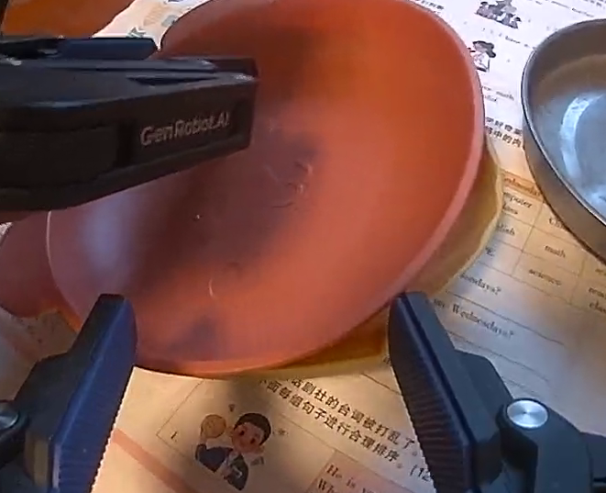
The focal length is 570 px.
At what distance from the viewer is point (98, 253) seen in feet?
0.539

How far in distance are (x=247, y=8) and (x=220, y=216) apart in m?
0.084

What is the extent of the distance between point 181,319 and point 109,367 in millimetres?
59

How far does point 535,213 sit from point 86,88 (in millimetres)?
159

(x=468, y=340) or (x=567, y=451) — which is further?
(x=468, y=340)

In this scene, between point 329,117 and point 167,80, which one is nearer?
point 167,80

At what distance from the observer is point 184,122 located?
114 millimetres

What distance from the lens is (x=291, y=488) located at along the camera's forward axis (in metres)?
0.152

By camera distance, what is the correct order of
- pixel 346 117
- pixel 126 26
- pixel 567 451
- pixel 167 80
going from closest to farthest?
pixel 567 451
pixel 167 80
pixel 346 117
pixel 126 26

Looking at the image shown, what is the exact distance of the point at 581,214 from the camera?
16.8 cm

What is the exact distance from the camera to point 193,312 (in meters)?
0.160

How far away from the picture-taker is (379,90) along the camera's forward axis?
190mm

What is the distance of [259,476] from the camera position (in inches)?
6.09

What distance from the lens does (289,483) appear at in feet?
0.501

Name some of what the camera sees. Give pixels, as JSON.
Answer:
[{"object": "yellowish plate", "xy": [466, 241]}]

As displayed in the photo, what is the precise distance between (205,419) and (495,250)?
0.110 m

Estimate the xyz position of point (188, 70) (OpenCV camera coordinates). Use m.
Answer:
(-0.029, -0.044, 0.136)

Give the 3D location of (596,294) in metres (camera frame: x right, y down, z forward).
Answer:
(0.099, 0.019, 0.172)
